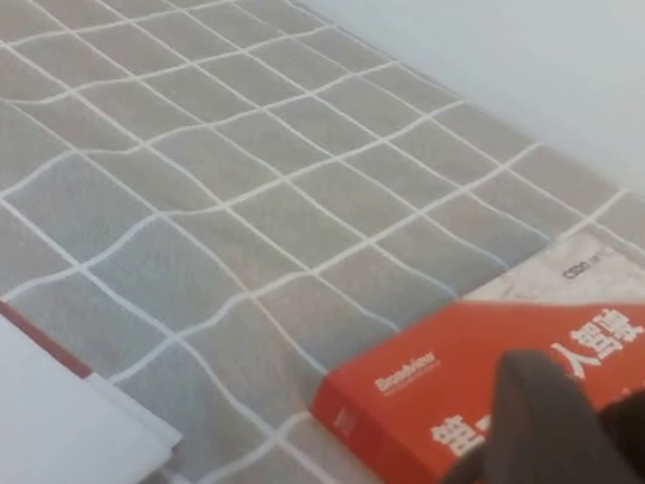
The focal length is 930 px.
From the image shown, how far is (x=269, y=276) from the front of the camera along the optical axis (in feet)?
1.12

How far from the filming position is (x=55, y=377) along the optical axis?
0.879 feet

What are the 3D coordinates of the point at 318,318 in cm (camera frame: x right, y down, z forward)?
(-0.1, 2.7, 33.0)

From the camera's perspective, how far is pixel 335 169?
1.375ft

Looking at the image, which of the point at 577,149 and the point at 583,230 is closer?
the point at 583,230

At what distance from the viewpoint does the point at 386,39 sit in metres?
0.55

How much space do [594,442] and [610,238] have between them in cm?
36.6

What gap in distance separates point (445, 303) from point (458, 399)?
70mm

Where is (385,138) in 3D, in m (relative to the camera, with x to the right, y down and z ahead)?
(0.030, -0.050, 0.457)

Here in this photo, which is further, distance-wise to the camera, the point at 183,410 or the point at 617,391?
the point at 617,391

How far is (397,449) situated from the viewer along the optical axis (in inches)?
10.76

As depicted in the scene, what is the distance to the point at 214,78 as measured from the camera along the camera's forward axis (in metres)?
0.46

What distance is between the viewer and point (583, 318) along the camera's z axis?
0.35 metres

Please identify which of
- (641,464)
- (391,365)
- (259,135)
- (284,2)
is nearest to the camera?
(641,464)

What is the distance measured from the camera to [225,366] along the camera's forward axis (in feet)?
0.97

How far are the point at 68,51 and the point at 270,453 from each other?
246 millimetres

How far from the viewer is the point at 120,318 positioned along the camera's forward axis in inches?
11.74

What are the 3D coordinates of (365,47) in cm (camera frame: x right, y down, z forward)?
(2.4, -11.1, 54.0)

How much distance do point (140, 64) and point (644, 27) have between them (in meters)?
0.24

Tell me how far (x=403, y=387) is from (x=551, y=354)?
64 millimetres

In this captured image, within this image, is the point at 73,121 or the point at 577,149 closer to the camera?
the point at 73,121

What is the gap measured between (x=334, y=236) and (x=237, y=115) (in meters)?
0.09

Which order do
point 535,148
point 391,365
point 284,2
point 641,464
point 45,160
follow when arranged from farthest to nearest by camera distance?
1. point 284,2
2. point 535,148
3. point 45,160
4. point 391,365
5. point 641,464
